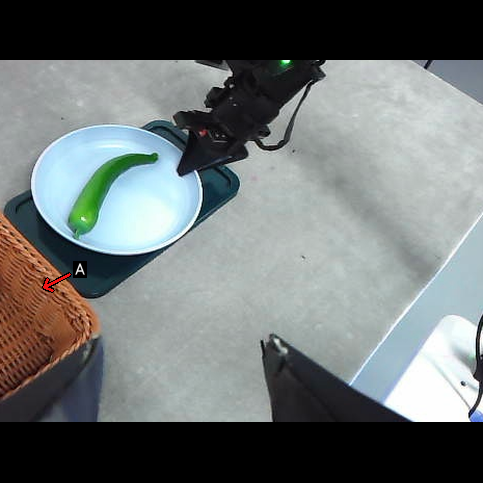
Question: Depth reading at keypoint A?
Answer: That's 443 millimeters.

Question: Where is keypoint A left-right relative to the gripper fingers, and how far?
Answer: Probably 133 millimeters to the left.

